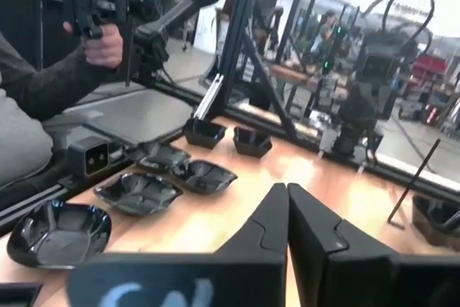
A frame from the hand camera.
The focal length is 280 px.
Q: Horizontally in the image, is the glossy black leaf-shaped mini plate located at 206,178 on the left or the right of the glossy black mini shaped plate located at 60,235?
(A) left (B) right
A: B
Q: Given the glossy black mini shaped plate located at 60,235, is the glossy black leaf-shaped mini plate located at 206,178 down or up from it in the picture?
(A) down (B) up
A: B
Q: To end up at the glossy black leaf-shaped mini plate located at 206,178, does the glossy black mini shaped plate located at 60,235 have to move farther from the camera or closer to it?
(A) farther (B) closer
A: A
